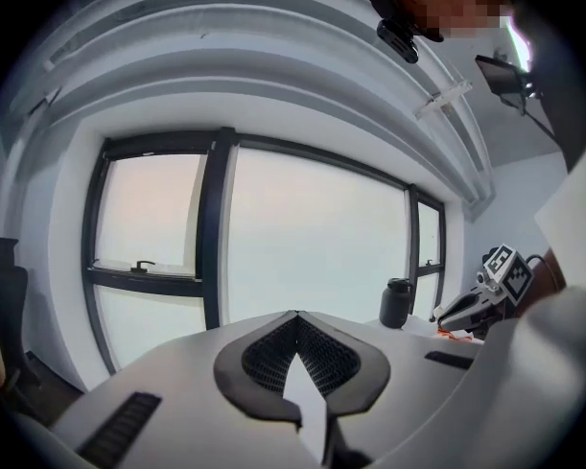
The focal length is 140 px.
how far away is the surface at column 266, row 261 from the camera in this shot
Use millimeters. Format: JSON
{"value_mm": 795}

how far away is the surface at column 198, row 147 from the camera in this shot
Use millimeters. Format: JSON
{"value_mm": 658}

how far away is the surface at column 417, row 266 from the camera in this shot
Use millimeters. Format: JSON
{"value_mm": 1140}

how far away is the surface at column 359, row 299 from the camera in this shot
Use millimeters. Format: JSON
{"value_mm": 970}

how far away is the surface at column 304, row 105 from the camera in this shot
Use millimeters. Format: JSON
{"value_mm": 565}

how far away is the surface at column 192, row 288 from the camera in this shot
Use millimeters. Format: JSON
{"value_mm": 615}

